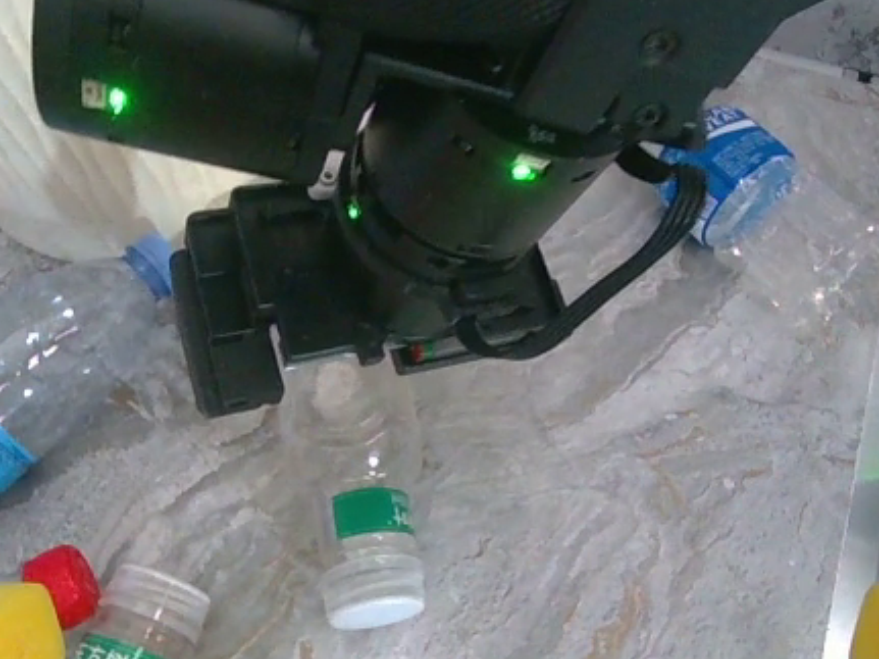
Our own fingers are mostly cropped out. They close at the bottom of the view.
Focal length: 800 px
The distance from the fingertips to the blue-labelled bottle near (x=729, y=176) is 35.8cm.
